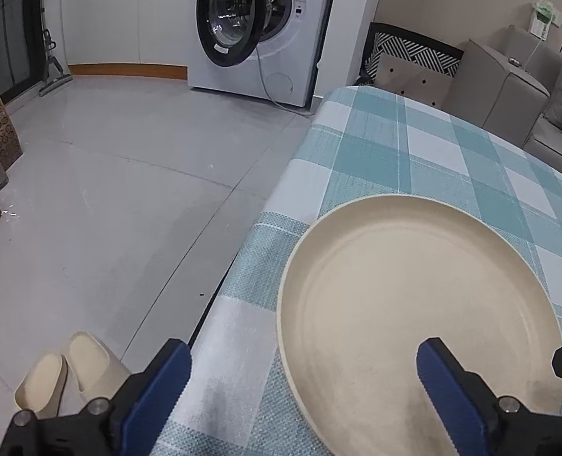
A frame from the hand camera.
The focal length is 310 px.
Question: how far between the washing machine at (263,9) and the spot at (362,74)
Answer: roughly 91 cm

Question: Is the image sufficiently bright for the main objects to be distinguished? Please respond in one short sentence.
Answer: Yes, the image is bright enough for the main objects to be distinguished clearly.

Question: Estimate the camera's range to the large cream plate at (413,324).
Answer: About 16 cm from the camera.

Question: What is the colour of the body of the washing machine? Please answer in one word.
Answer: White

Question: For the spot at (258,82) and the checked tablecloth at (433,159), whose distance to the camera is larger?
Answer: Probably the spot at (258,82).

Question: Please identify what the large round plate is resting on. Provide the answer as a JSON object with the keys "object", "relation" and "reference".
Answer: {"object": "plate", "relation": "on", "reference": "tablecloth"}

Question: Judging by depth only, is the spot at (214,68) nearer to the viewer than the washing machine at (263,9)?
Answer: No

